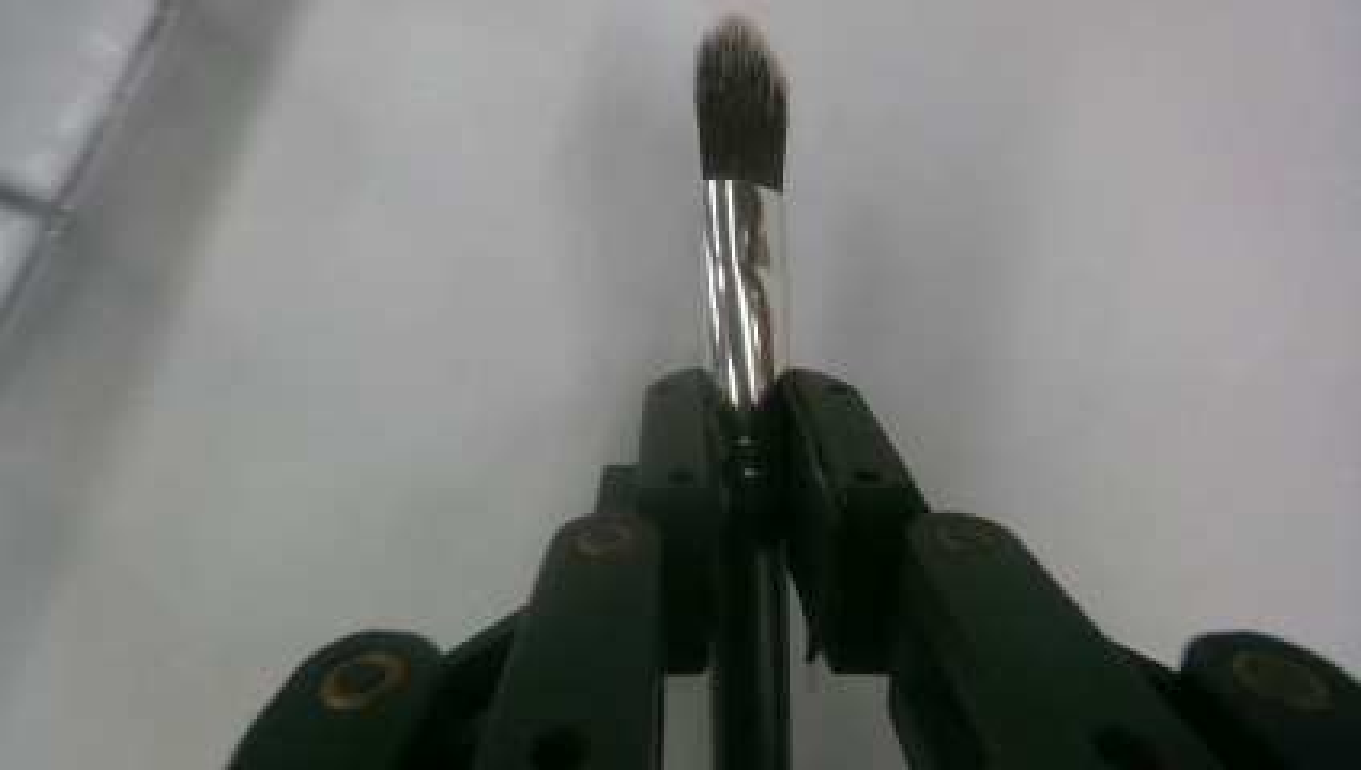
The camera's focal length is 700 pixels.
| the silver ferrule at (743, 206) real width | 0.4 in |
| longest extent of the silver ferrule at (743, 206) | 1.1 in |
